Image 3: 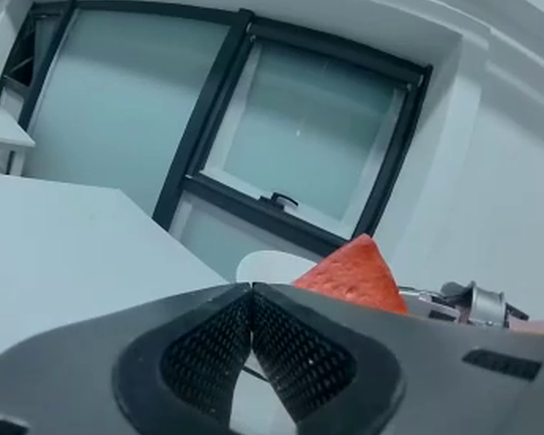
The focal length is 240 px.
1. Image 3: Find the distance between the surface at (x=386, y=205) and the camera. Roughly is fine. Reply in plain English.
Approximately 90cm.
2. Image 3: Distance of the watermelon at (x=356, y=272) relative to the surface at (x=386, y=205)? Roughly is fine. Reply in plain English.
My estimate is 82cm.
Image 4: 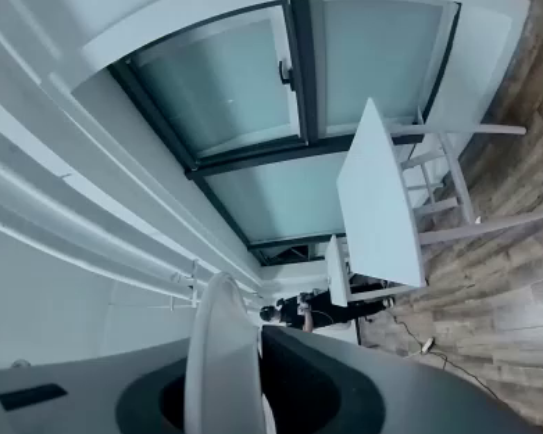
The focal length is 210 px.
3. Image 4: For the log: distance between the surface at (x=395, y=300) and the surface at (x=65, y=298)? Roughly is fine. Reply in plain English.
Around 342cm.
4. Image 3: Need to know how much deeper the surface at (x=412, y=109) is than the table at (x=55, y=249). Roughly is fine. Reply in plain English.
Around 43cm deeper.
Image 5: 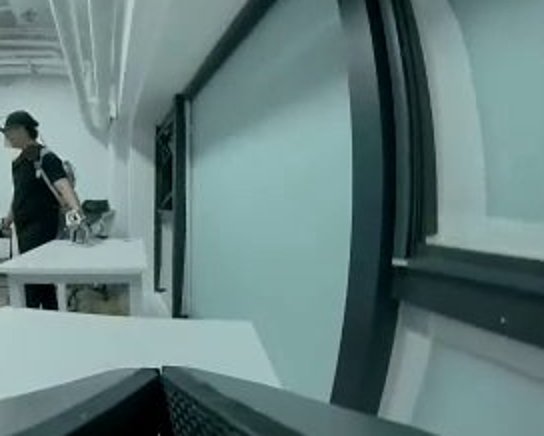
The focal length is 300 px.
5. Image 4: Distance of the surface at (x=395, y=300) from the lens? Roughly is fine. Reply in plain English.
I'd estimate 215cm.
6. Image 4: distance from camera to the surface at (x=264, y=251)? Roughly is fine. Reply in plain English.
The camera is 320cm from the surface at (x=264, y=251).
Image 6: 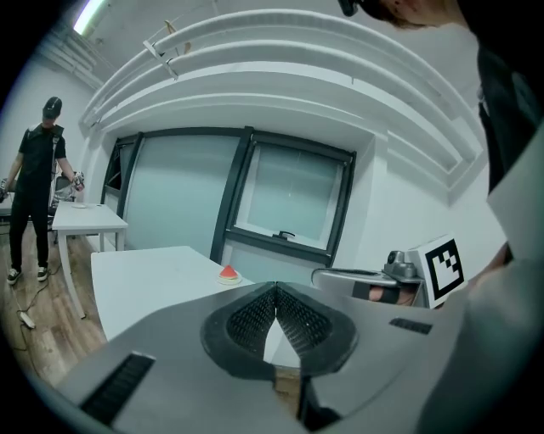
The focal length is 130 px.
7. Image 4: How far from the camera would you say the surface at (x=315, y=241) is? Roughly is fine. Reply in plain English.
Roughly 274cm.
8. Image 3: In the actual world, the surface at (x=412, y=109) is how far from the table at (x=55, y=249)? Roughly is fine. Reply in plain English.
About 127cm.
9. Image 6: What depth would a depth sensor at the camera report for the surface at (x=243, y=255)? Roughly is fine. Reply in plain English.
About 102cm from the camera.
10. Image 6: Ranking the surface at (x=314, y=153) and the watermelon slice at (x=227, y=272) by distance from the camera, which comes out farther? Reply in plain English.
the surface at (x=314, y=153)
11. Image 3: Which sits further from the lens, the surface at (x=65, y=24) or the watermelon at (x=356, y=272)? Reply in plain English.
The surface at (x=65, y=24) is more distant.
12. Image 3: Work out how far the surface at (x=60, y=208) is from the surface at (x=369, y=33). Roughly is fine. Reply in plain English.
Close to 129cm.
